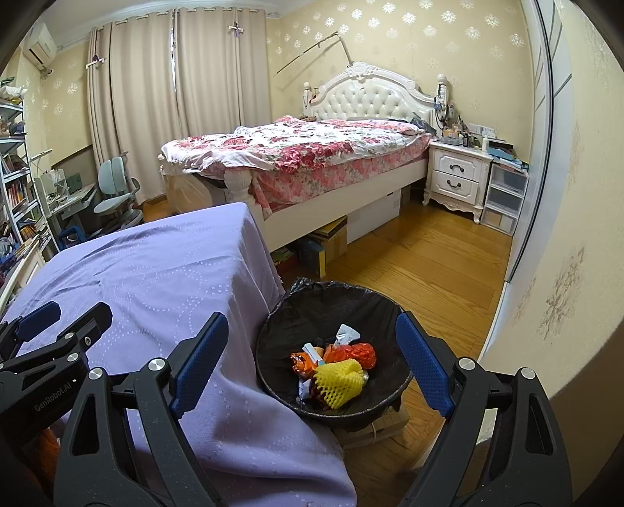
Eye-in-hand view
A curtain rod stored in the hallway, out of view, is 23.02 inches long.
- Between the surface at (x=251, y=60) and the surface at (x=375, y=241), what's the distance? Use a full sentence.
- The direct distance between the surface at (x=251, y=60) and the surface at (x=375, y=241) works out to 10.1 feet.
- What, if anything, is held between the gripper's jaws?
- Nothing; the jaws are empty.
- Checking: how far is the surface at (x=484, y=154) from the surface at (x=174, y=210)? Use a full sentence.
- The actual distance between the surface at (x=484, y=154) and the surface at (x=174, y=210) is close to 9.0 feet.
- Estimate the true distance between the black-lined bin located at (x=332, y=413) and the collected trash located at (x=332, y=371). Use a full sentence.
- The black-lined bin located at (x=332, y=413) and the collected trash located at (x=332, y=371) are 0.2 feet apart.
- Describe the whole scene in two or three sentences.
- A wide-angle view shows a bedroom with a tufted white headboard, floral bedding, beige curtains and a wooden floor. A desk chair and shelves stand on the left, and a white nightstand is beside the bed. In the foreground, black gripper arms with blue pads reach over a purple-blue cloth and a black-lined bin with colourful items inside.
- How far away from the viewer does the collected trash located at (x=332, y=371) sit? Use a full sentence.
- The camera depth at the collected trash located at (x=332, y=371) is 1.1 feet.
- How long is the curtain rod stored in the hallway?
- 23.02 inches
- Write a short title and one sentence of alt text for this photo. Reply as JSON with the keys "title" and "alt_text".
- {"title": "Bedroom Seen Past a Gripper", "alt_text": "A fisheye view of a bedroom with a floral-covered bed, a cloth-draped surface and a wooden floor, with gripper jaws in the foreground."}
